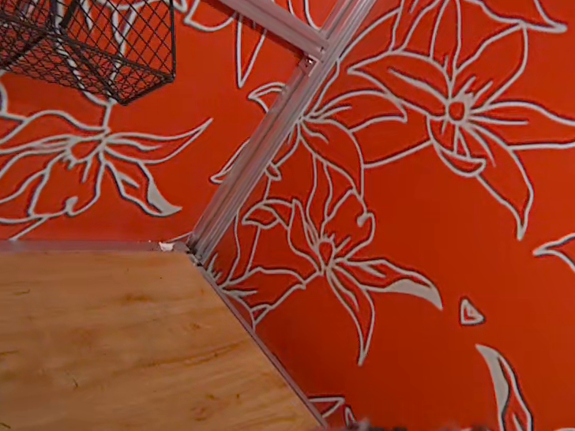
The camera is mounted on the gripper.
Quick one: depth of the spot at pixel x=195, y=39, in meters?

0.757 meters

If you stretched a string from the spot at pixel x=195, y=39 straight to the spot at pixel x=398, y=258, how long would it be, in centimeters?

40.4 centimeters

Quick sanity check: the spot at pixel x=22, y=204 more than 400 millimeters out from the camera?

Yes

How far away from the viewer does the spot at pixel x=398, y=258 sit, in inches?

32.1 inches

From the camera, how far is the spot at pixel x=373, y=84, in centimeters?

85.9 centimeters

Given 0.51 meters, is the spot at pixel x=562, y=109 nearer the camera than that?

No

